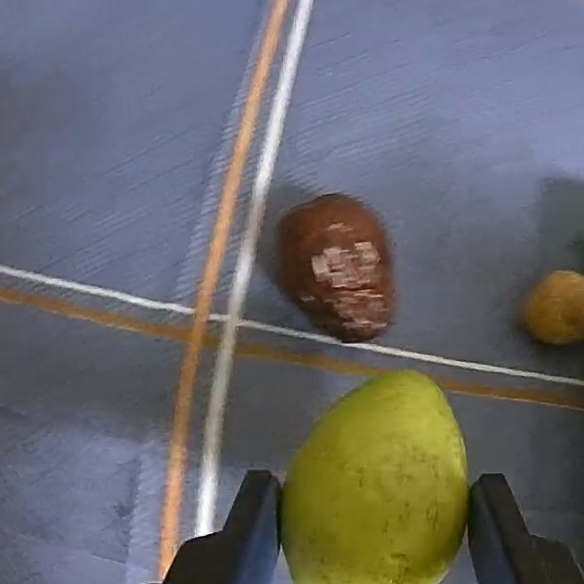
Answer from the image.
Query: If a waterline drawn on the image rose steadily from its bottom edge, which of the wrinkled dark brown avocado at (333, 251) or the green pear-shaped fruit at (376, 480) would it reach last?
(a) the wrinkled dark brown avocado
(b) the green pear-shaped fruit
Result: a
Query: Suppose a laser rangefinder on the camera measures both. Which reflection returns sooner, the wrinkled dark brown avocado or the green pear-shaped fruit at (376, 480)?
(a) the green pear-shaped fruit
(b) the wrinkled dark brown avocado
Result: a
